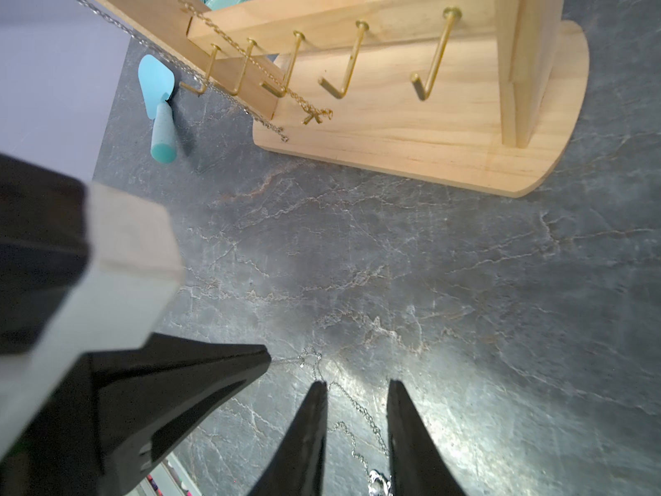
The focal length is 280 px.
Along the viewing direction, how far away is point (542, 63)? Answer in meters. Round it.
Close to 0.09 metres.
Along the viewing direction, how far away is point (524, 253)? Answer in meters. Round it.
Roughly 0.14 metres.
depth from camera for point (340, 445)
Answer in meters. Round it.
About 0.19 metres.
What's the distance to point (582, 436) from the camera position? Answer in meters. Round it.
Depth: 0.12 metres.
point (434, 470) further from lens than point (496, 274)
No
